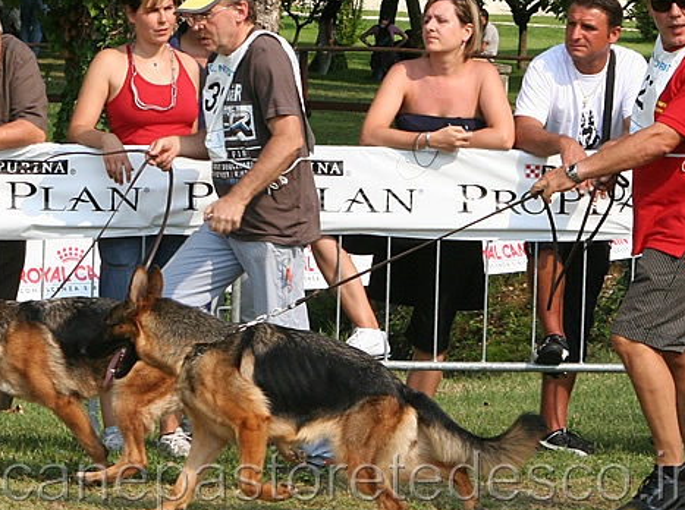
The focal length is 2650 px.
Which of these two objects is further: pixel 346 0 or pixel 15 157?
pixel 346 0

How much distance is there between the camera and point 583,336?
1429cm

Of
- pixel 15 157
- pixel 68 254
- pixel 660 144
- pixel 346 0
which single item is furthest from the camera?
pixel 346 0

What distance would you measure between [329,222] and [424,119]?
31.3 inches

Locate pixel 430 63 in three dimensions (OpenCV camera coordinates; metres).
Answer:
(0.45, -0.97, 13.42)

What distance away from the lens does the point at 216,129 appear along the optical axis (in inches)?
470

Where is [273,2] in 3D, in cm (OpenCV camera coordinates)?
(-56, -205, 2144)

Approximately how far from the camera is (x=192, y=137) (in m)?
12.9

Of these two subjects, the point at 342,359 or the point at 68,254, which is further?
the point at 68,254

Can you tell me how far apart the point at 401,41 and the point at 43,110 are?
176ft

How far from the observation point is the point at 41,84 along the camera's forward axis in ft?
44.2

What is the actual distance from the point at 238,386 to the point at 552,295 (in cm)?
285

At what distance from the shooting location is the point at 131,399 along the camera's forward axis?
39.6ft

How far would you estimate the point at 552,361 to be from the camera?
13830 mm

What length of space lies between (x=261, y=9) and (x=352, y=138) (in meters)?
23.3

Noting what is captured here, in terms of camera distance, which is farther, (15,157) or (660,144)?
(15,157)

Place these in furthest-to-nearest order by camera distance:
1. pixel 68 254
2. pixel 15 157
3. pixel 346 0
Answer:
pixel 346 0
pixel 68 254
pixel 15 157

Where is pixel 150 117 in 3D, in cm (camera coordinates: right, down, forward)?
(-95, -68, 1316)

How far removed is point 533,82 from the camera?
13715mm

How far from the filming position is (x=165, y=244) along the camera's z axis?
1389cm

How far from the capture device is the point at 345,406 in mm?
10906

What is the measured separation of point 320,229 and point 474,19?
1385mm

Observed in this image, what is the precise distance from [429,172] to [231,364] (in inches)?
126
